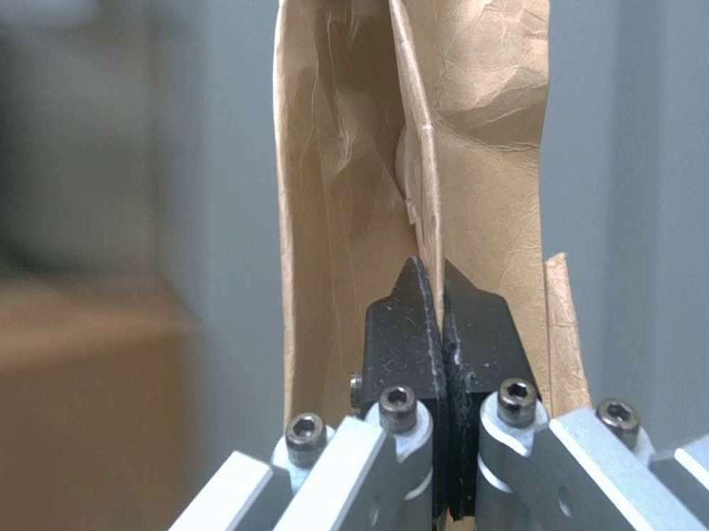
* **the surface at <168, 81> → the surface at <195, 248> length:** 13.9 cm
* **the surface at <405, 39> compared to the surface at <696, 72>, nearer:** the surface at <405, 39>
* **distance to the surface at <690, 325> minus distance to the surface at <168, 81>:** -16.2 cm
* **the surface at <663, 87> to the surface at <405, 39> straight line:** 30.6 cm
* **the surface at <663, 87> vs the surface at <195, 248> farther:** the surface at <195, 248>
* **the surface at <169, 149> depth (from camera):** 53.1 cm
